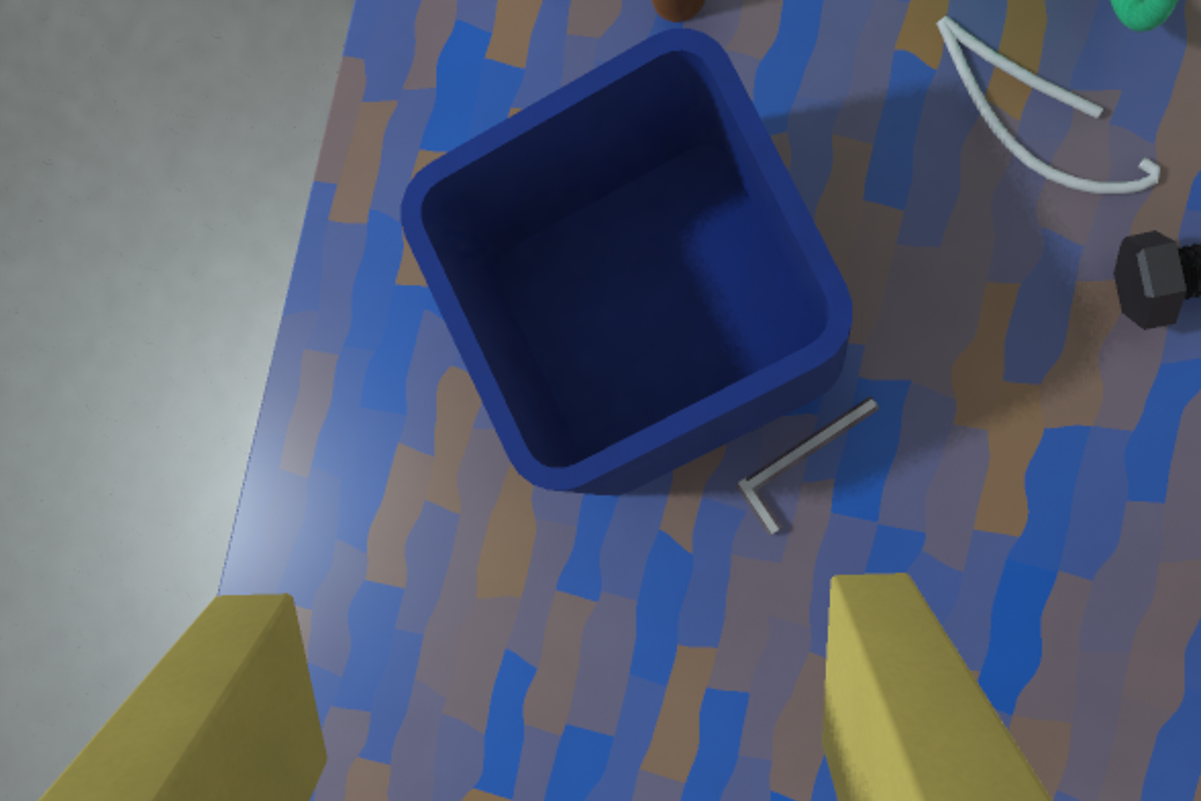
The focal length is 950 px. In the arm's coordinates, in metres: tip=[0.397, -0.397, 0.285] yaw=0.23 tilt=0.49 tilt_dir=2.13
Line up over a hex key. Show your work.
Hex key: pixel (796, 457)
Where the gripper would land: (744, 560)
Offset right in the picture: about 0.023 m
Offset up in the picture: about 0.041 m
Picture right, in the arm's axes = (cos(yaw), sin(yaw)) = (cos(0.23), sin(0.23)) = (0.974, 0.228)
Picture up, in the arm's axes = (-sin(yaw), cos(yaw)) = (-0.228, 0.974)
Move = offset right * picture right + offset up * picture up = 0.023 * (0.974, 0.228) + 0.041 * (-0.228, 0.974) = (0.013, 0.045) m
Target = tip + move = (0.397, -0.397) + (0.013, 0.045) = (0.410, -0.352) m
Length of the move = sqrt(0.013^2 + 0.045^2) = 0.047 m
Lined up already (within 0.02 m)? 0.047 >= 0.02, so no
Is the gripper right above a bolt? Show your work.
Bolt: pixel (1193, 270)
Where the gripper would land: (744, 560)
Offset right in the picture: about 0.169 m
Offset up in the picture: about 0.101 m
Picture right, in the arm's axes = (cos(yaw), sin(yaw)) = (cos(0.23), sin(0.23)) = (0.974, 0.228)
Picture up, in the arm's axes = (-sin(yaw), cos(yaw)) = (-0.228, 0.974)
Move = offset right * picture right + offset up * picture up = 0.169 * (0.974, 0.228) + 0.101 * (-0.228, 0.974) = (0.142, 0.137) m
Target = tip + move = (0.397, -0.397) + (0.142, 0.137) = (0.539, -0.260) m
Length of the move = sqrt(0.142^2 + 0.137^2) = 0.197 m
Lined up (within 0.02 m)? 0.197 >= 0.02, so no
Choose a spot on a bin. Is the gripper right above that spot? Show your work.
Bin: pixel (631, 270)
Where the gripper would land: (744, 560)
Offset right in the picture: about -0.043 m
Offset up in the picture: about 0.124 m
Picture right, in the arm's axes = (cos(yaw), sin(yaw)) = (cos(0.23), sin(0.23)) = (0.974, 0.228)
Picture up, in the arm's axes = (-sin(yaw), cos(yaw)) = (-0.228, 0.974)
Move = offset right * picture right + offset up * picture up = -0.043 * (0.974, 0.228) + 0.124 * (-0.228, 0.974) = (-0.070, 0.111) m
Target = tip + move = (0.397, -0.397) + (-0.070, 0.111) = (0.327, -0.286) m
Length of the move = sqrt((-0.070)^2 + 0.111^2) = 0.131 m
Lined up (within 0.02 m)? 0.131 >= 0.02, so no
